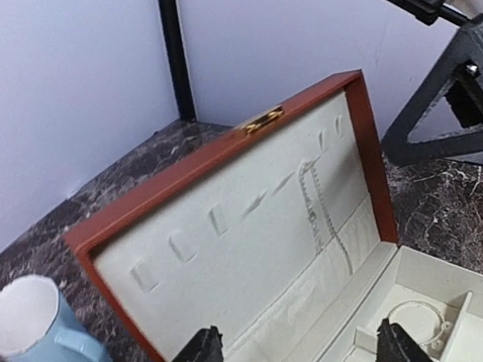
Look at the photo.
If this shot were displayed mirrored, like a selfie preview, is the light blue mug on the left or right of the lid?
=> right
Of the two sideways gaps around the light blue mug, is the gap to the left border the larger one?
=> no
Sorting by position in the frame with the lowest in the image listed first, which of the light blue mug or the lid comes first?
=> the light blue mug
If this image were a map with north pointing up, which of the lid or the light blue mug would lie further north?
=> the lid
